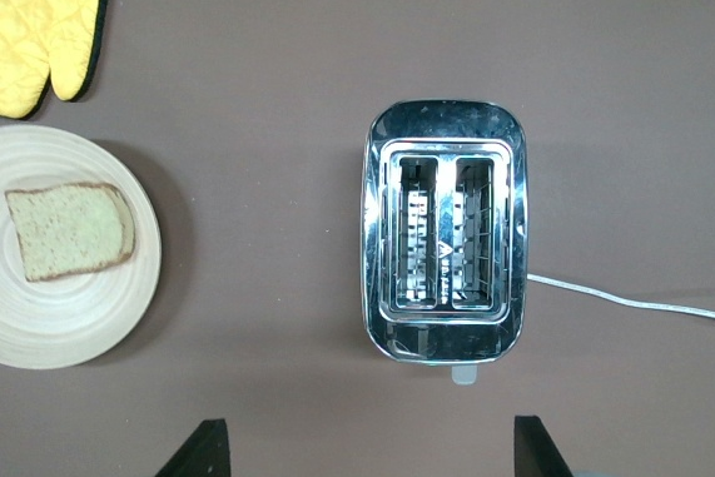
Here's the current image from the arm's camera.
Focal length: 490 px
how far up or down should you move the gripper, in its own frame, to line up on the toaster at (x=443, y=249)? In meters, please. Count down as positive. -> -0.027
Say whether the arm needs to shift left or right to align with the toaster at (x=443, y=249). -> right
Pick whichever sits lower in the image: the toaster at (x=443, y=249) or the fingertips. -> the fingertips
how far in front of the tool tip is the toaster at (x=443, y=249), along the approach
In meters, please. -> 0.289
